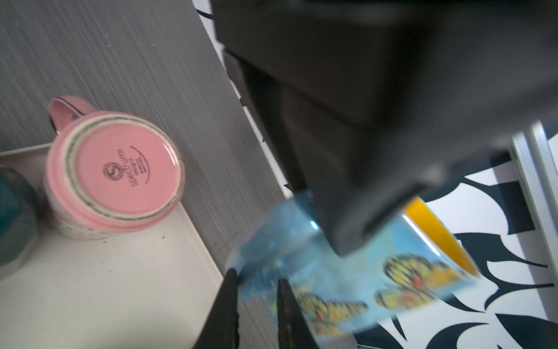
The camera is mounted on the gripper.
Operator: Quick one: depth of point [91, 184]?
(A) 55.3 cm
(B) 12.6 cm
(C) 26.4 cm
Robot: (B)
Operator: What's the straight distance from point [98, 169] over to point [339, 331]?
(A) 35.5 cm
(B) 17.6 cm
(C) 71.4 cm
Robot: (B)
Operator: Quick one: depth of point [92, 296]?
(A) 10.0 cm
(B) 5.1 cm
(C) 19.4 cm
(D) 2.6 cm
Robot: (C)
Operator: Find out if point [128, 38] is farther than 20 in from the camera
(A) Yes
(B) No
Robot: (B)
